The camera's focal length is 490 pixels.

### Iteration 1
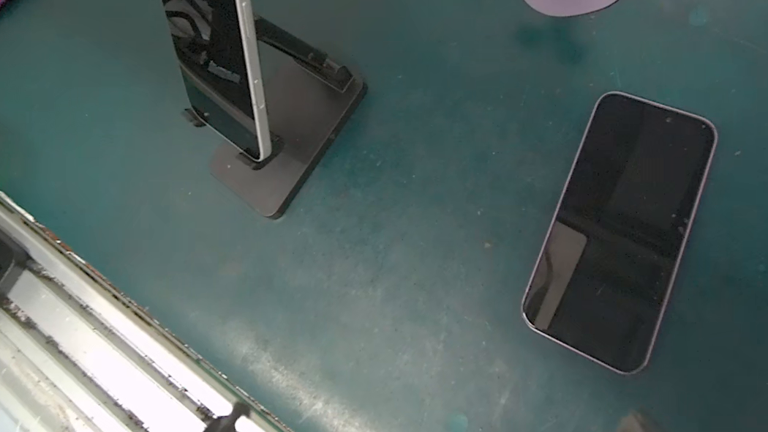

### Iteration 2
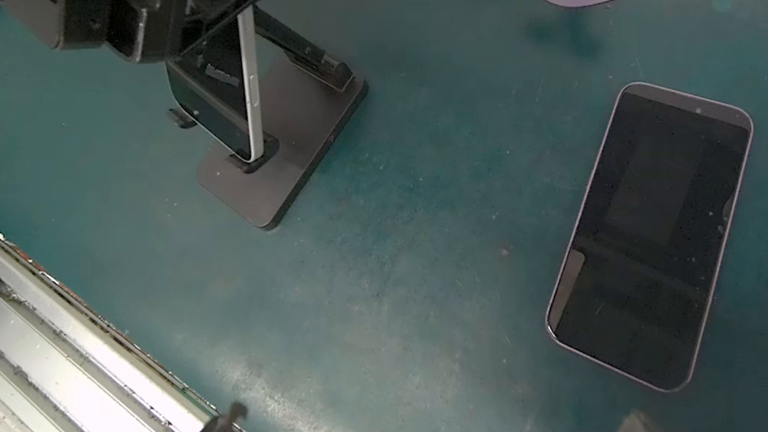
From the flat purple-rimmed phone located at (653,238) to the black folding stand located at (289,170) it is 217 mm.
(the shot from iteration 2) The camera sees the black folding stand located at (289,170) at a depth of 316 mm.
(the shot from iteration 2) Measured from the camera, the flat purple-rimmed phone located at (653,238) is 259 mm away.
